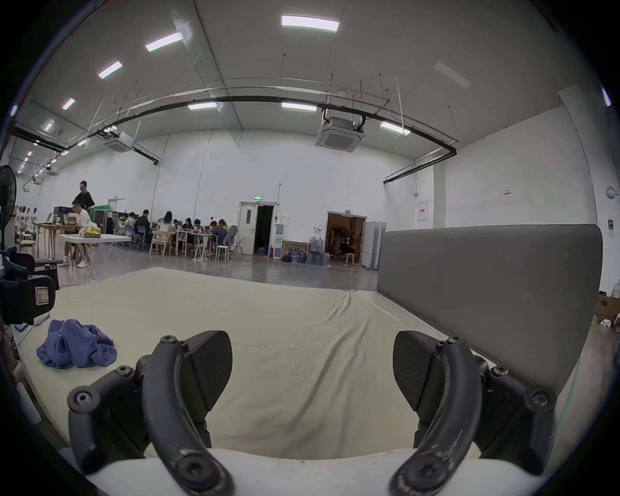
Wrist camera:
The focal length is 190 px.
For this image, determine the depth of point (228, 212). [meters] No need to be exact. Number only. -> 6.84
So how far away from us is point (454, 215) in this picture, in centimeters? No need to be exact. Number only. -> 609
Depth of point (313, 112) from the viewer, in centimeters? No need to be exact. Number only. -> 549
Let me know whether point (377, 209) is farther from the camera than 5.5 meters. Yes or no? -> yes
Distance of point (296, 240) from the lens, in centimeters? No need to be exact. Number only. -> 720
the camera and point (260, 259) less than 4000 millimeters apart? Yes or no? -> no
